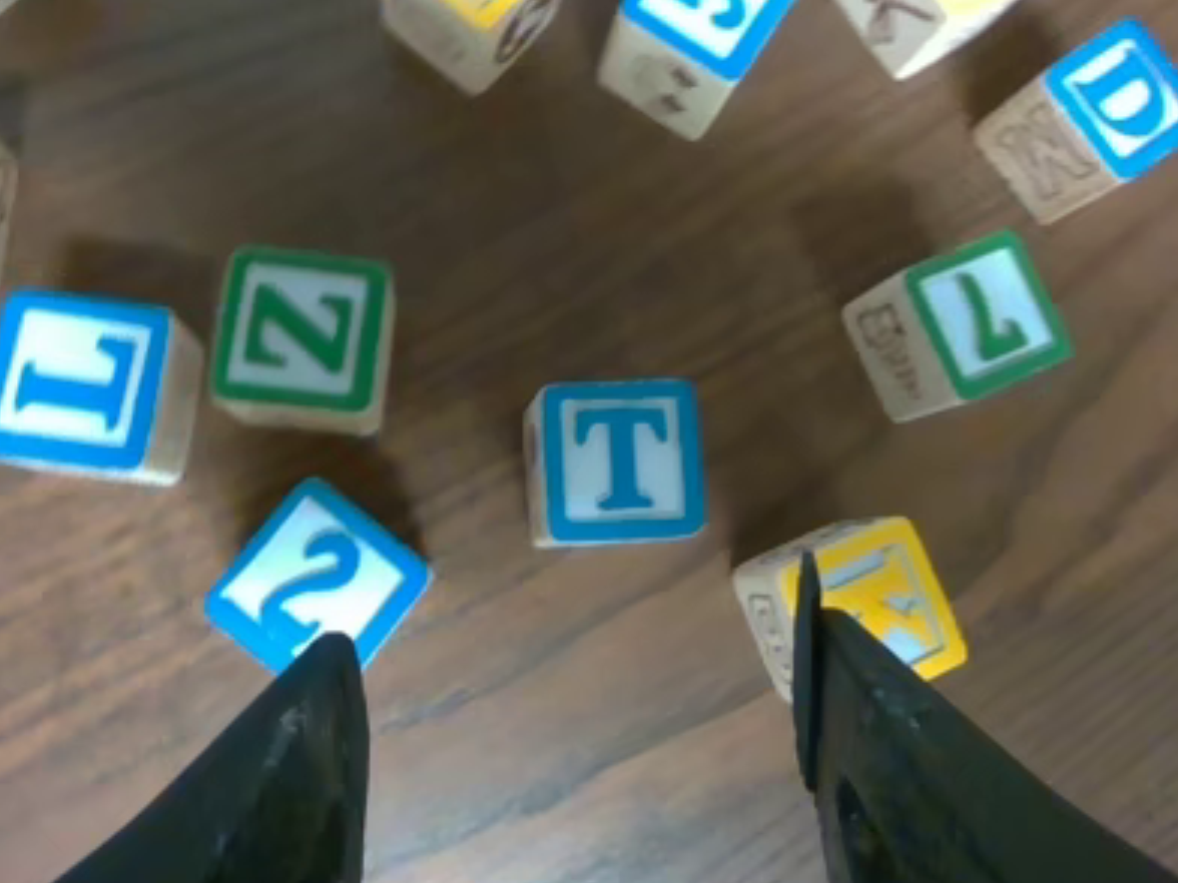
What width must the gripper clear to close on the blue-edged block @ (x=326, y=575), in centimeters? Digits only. 2.9
